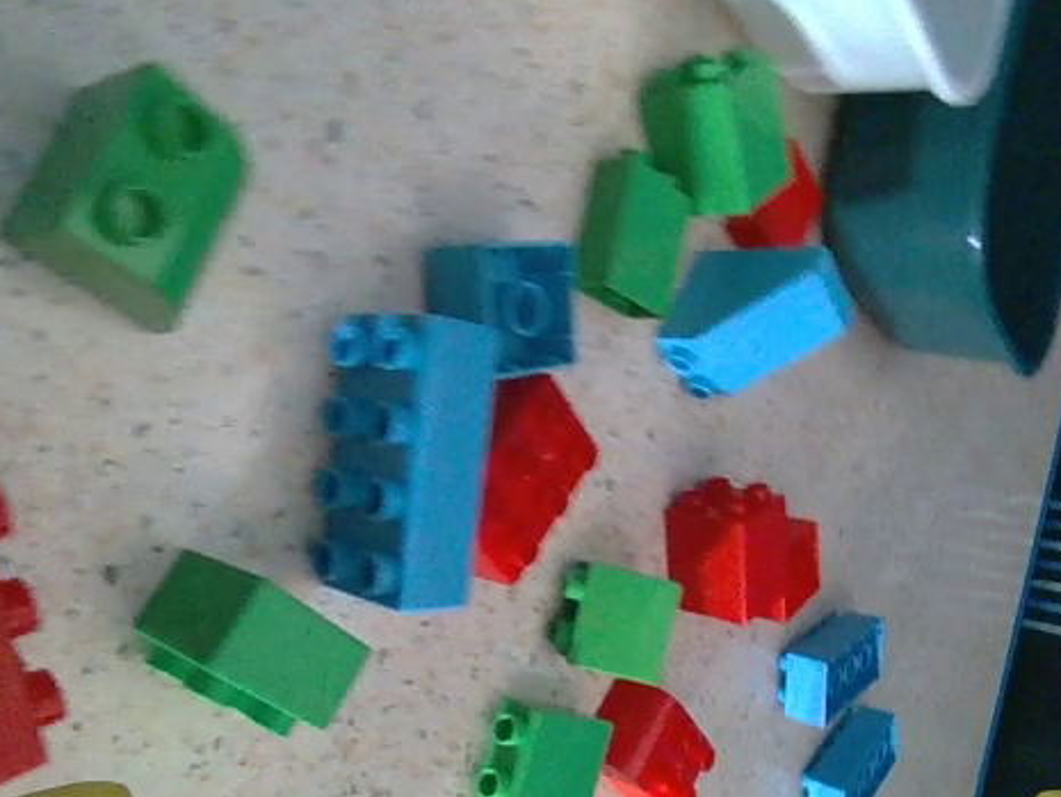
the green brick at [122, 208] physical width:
3.0 cm.
